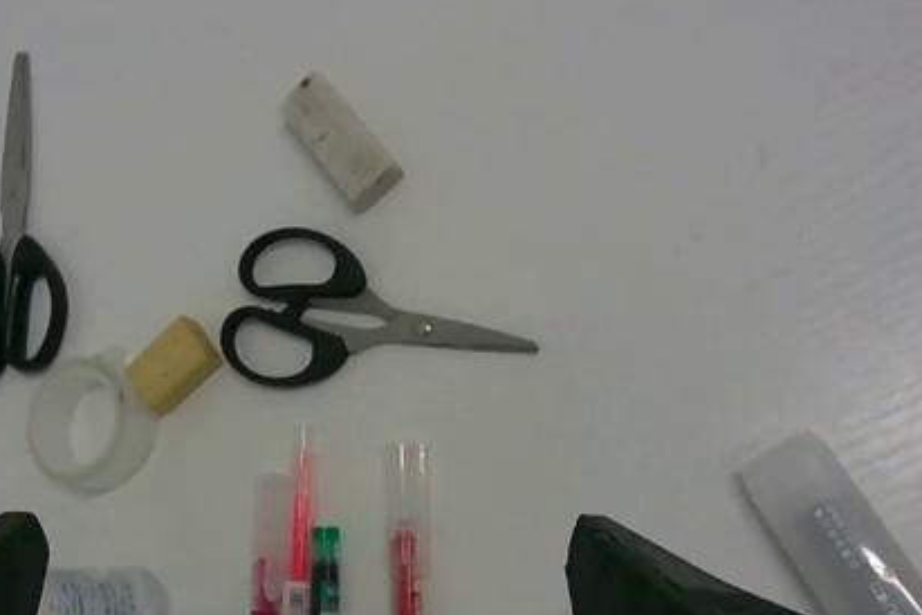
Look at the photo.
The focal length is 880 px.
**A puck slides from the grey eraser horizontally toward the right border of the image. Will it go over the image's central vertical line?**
Yes.

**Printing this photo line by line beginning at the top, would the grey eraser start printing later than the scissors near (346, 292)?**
No.

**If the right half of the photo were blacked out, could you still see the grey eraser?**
Yes.

